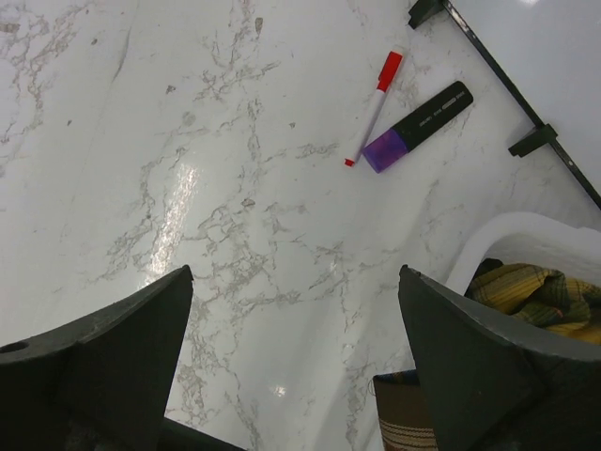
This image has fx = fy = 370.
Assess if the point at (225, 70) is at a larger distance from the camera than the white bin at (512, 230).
Yes
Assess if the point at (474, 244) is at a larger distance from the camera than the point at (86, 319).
Yes
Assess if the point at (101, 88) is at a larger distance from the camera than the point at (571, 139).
Yes
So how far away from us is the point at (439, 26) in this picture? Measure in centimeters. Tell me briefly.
Close to 32.5 centimetres.
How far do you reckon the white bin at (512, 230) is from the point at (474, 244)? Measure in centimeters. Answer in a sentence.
My estimate is 2.5 centimetres.
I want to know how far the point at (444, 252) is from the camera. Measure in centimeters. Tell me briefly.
About 33.7 centimetres.
